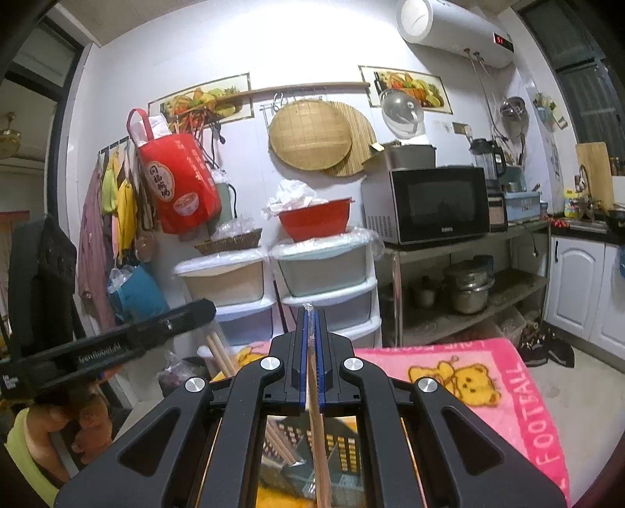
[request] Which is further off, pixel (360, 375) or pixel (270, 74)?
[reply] pixel (270, 74)
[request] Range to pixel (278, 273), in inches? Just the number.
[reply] 32.3
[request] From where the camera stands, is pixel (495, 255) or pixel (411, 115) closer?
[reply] pixel (411, 115)
